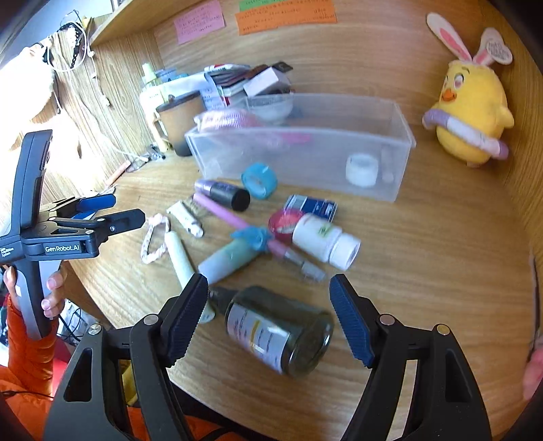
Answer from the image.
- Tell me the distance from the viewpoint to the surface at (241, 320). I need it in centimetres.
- 10.7cm
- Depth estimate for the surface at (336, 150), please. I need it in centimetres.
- 18.0cm
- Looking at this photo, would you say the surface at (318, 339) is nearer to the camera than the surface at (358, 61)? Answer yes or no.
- yes
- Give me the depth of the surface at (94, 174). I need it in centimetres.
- 34.8cm
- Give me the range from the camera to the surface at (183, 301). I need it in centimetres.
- 8.2cm
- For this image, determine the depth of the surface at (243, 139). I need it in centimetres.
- 21.1cm
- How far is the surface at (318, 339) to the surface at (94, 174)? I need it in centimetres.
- 52.2cm
